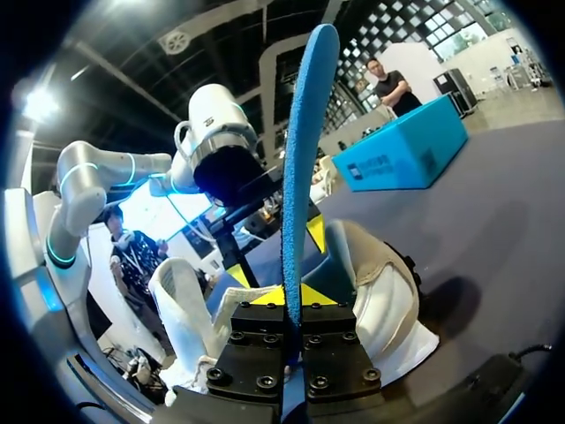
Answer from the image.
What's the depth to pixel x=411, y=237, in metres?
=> 0.227 m.
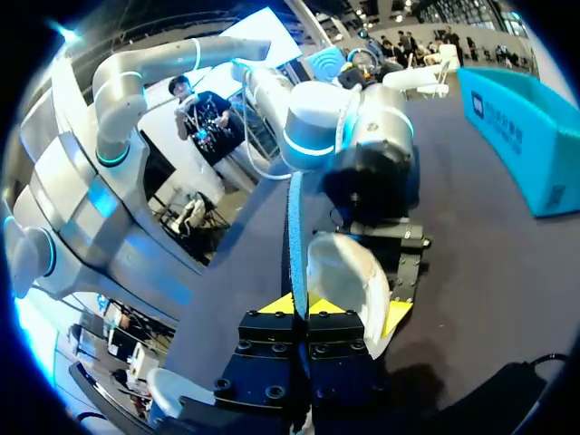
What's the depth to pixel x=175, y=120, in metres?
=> 1.190 m.
